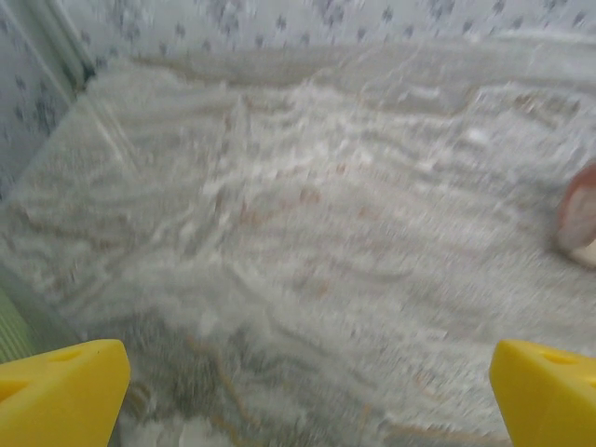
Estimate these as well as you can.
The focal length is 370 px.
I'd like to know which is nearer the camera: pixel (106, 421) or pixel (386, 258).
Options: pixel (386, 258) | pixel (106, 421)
pixel (106, 421)

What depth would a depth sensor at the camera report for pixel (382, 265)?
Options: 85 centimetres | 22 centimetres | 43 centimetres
22 centimetres

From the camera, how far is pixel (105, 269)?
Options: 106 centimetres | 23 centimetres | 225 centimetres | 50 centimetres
23 centimetres

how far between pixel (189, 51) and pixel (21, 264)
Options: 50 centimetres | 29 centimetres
29 centimetres

